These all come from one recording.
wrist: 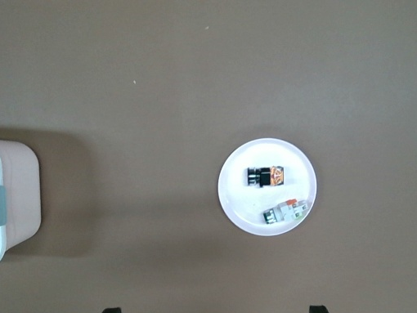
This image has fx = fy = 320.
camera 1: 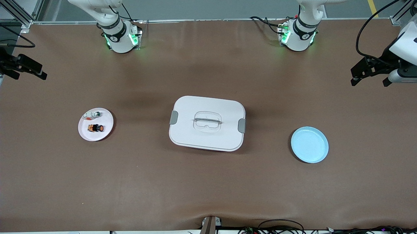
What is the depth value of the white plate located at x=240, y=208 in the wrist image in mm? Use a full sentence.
Along the camera's viewing axis, the white plate located at x=240, y=208 in the wrist image is 619 millimeters out.

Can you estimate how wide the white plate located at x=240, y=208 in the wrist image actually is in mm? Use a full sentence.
For the white plate located at x=240, y=208 in the wrist image, the width is 188 millimeters.

